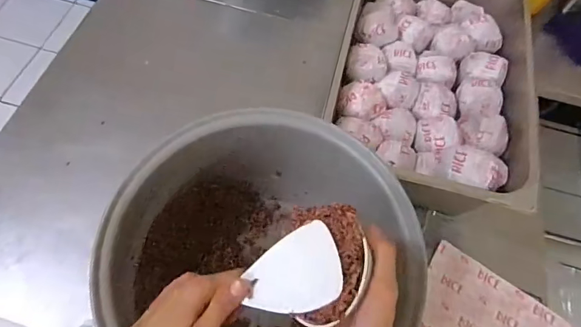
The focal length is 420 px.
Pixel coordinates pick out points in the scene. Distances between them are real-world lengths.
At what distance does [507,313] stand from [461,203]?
0.615 ft

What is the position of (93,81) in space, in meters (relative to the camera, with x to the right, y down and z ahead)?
(-0.361, -0.152, 0.760)

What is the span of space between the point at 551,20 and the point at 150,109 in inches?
38.09

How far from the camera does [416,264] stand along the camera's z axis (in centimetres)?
48.0

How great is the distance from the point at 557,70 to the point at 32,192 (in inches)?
46.14

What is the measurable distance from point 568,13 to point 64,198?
1.157 m

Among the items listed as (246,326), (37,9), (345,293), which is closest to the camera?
(345,293)

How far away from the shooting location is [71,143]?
729mm

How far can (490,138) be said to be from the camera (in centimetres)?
69.5

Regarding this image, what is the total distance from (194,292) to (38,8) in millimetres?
2188

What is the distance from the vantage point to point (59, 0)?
2.142m

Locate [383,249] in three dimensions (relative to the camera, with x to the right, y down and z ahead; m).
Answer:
(0.081, 0.073, 0.377)

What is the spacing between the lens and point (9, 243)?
0.674 m

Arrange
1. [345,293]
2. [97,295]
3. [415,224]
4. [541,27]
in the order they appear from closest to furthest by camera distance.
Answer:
[345,293] → [97,295] → [415,224] → [541,27]

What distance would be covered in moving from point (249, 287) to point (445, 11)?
762 millimetres

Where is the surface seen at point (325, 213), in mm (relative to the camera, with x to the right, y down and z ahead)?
(31, 43, 380)

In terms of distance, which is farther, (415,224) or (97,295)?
(415,224)

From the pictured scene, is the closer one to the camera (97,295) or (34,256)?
(97,295)

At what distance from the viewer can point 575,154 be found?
5.970 ft

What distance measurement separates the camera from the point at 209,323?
373 millimetres

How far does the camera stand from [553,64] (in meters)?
1.045

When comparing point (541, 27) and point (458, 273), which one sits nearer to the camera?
point (458, 273)

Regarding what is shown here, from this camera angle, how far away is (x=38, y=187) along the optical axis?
697mm
